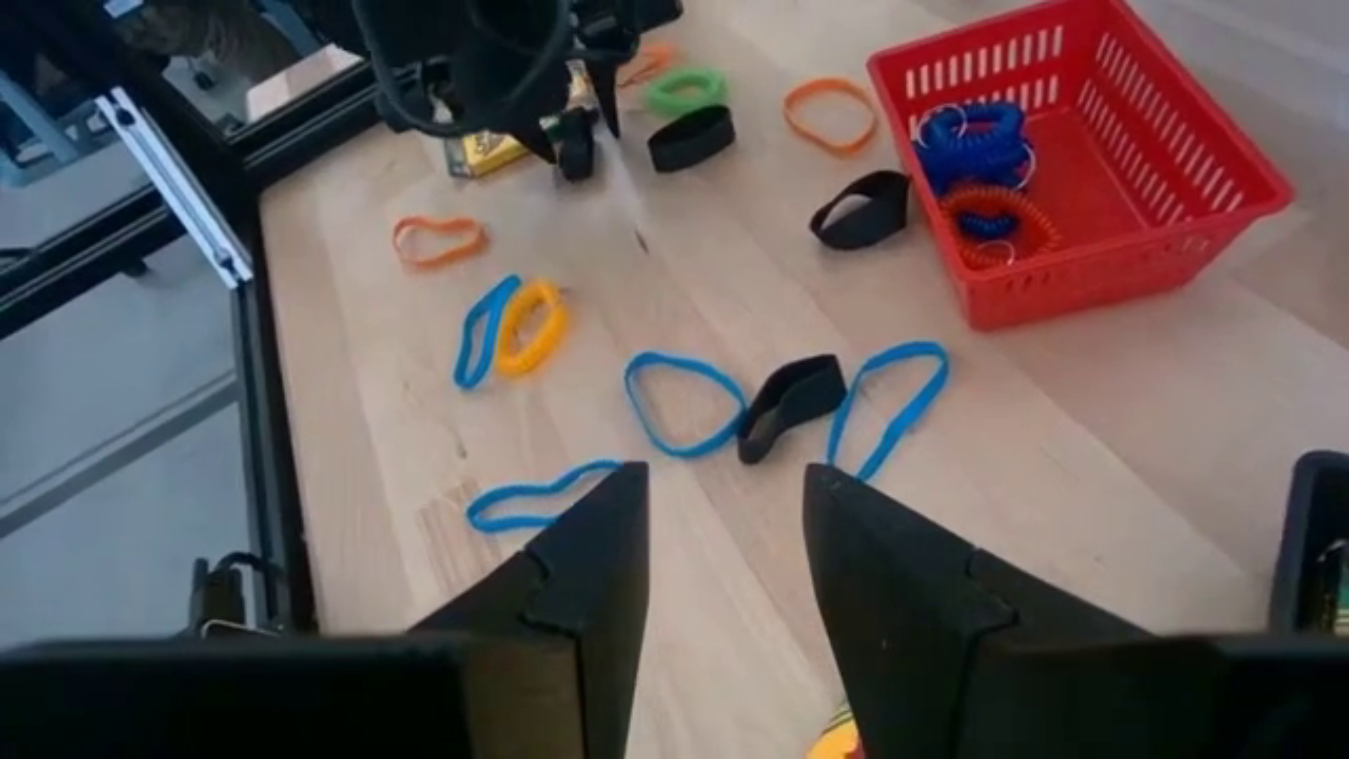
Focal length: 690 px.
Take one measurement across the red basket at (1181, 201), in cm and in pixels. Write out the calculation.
Physical span: about 11.6 cm
Edge pixels: (920, 202), (1221, 110)
Span in pixels = sqrt((1221 - 920)^2 + (202 - 110)^2) = 315 px
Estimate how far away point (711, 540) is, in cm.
28.7
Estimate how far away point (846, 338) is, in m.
0.321
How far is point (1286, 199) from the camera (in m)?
0.232
